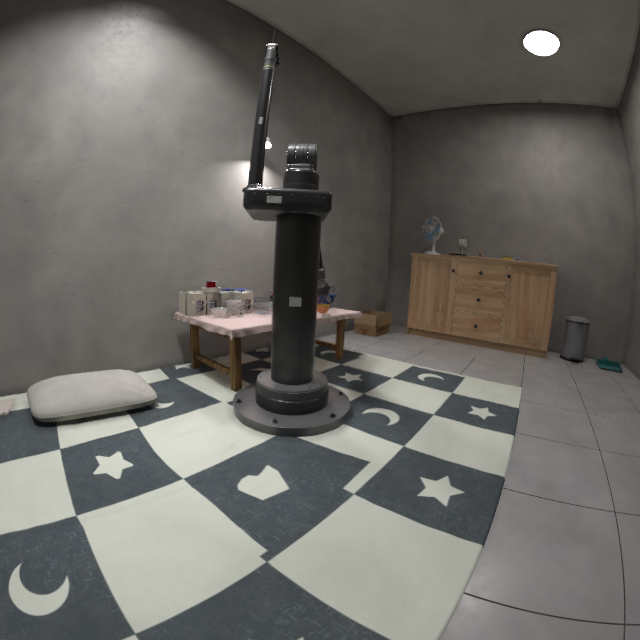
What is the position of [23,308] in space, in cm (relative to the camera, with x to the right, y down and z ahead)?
(-133.6, -5.2, 88.9)

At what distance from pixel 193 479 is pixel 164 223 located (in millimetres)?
1288

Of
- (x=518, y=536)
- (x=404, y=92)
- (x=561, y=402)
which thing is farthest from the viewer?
(x=404, y=92)

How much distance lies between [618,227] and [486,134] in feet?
5.447

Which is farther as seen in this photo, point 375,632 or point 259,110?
point 259,110

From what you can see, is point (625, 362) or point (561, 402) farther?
point (625, 362)

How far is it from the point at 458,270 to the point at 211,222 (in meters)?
2.086

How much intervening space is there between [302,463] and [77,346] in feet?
3.943

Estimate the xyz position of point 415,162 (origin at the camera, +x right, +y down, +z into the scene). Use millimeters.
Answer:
(1092, -1801, 3008)

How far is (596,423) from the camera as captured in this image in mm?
929

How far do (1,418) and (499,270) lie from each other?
3.332m

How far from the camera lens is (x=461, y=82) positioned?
2.083 metres

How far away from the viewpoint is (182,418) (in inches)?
39.82

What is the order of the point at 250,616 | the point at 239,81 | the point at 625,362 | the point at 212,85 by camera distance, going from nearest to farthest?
1. the point at 250,616
2. the point at 212,85
3. the point at 239,81
4. the point at 625,362

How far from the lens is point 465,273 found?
2.467 meters

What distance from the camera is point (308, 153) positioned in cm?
100.6

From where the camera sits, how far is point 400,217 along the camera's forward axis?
3227 mm

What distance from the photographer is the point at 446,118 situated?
2.672 m

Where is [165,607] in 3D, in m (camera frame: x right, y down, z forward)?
(-0.267, 0.497, 0.300)

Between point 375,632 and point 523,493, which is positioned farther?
point 523,493

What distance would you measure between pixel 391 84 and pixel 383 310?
254.5cm

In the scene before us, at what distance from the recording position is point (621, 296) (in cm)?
178.9

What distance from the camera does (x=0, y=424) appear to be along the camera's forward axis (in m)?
0.624
